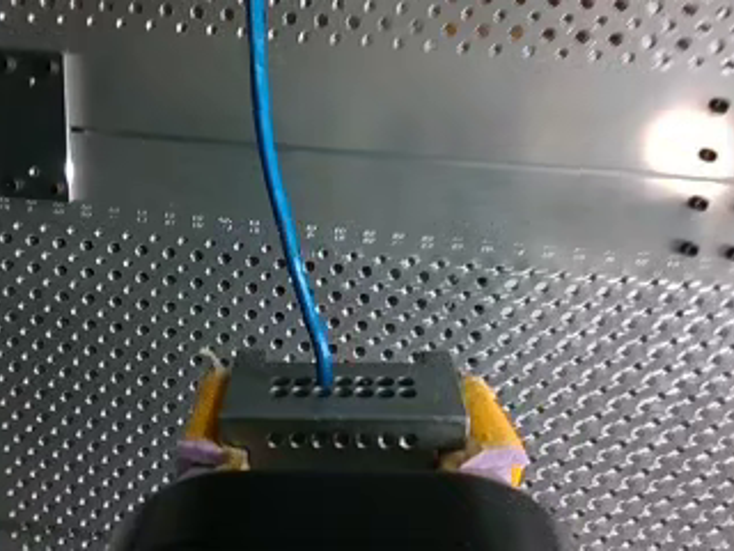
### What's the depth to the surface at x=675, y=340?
about 479 mm

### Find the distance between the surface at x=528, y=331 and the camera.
about 482 mm

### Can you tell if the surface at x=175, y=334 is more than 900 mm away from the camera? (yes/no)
no

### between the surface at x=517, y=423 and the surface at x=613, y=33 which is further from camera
the surface at x=517, y=423

